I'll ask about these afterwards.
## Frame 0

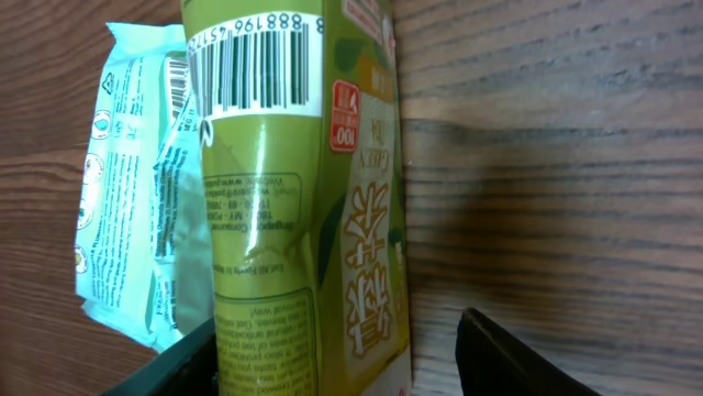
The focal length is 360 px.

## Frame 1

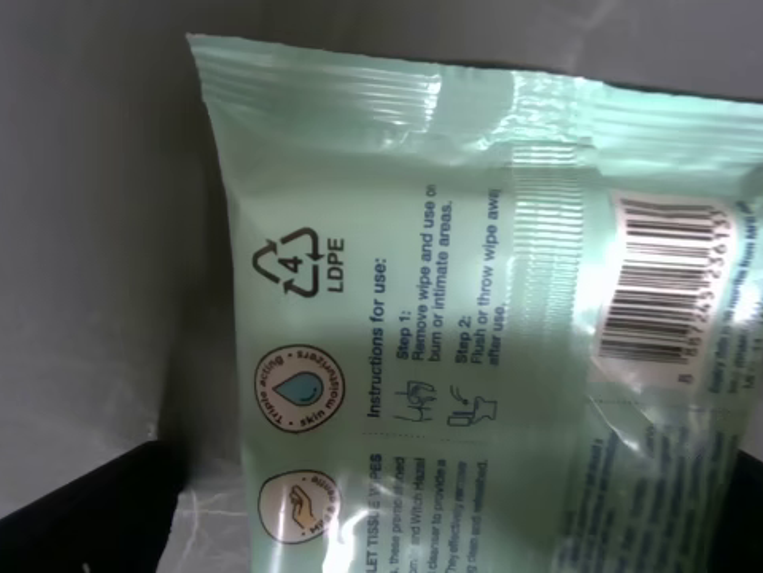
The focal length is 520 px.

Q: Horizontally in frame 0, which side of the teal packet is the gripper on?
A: Right.
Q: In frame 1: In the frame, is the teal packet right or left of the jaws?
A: Right.
